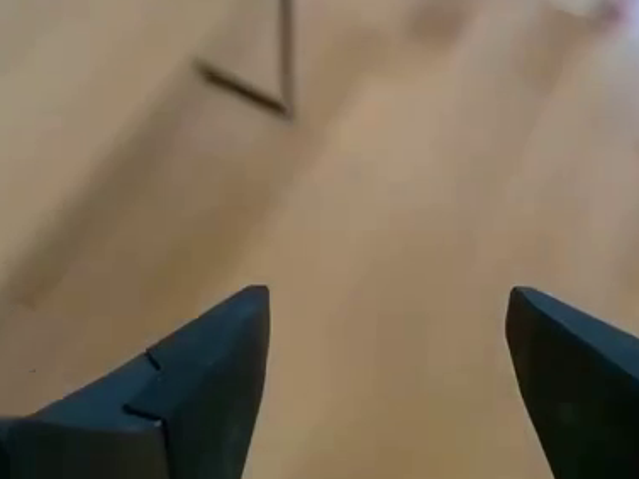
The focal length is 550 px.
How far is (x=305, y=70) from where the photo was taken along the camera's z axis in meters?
0.461

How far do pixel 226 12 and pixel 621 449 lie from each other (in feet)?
0.899

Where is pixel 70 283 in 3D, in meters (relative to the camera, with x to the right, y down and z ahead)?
(-0.166, 0.029, 0.373)

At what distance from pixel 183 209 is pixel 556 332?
13.60 inches

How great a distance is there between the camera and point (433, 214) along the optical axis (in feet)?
1.338

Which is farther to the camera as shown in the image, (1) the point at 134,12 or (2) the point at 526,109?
(2) the point at 526,109

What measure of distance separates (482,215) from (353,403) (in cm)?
16.9

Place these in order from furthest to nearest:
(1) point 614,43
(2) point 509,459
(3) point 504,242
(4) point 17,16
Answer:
(1) point 614,43
(3) point 504,242
(2) point 509,459
(4) point 17,16

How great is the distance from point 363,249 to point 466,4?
0.906 ft

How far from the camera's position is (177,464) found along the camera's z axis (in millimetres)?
65

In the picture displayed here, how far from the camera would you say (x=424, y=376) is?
357 millimetres

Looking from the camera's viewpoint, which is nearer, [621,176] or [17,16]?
[17,16]

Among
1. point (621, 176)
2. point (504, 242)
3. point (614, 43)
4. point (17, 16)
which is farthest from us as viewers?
point (614, 43)

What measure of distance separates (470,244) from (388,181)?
77 millimetres

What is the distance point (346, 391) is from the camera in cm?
35.1

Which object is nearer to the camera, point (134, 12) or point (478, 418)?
point (134, 12)

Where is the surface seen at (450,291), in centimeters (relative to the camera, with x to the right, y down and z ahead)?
(9.2, 3.7, 38.2)

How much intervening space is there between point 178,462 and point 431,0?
518mm

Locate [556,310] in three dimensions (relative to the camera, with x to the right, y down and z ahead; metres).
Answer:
(0.040, 0.012, 0.091)

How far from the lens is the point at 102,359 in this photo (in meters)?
0.353

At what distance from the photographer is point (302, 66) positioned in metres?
0.462

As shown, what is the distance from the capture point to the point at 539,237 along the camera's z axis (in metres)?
0.403

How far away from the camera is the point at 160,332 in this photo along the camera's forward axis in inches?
14.24
